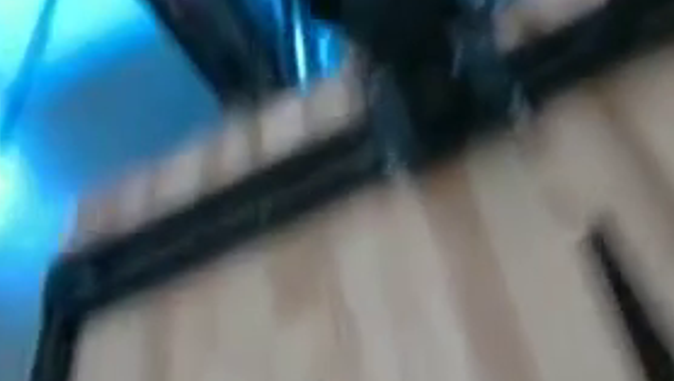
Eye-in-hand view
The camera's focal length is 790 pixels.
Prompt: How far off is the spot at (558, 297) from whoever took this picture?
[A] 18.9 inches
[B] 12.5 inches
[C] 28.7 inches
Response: [A] 18.9 inches

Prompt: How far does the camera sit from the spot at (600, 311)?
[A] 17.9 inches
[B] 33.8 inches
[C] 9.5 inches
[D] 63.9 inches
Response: [A] 17.9 inches

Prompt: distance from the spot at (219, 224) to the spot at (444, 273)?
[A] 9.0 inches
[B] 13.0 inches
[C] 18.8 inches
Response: [A] 9.0 inches

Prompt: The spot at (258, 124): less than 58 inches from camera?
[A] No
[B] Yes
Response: [B] Yes

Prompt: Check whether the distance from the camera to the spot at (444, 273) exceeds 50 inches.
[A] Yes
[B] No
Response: [B] No

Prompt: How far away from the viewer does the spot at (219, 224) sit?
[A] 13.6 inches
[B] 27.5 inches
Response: [B] 27.5 inches

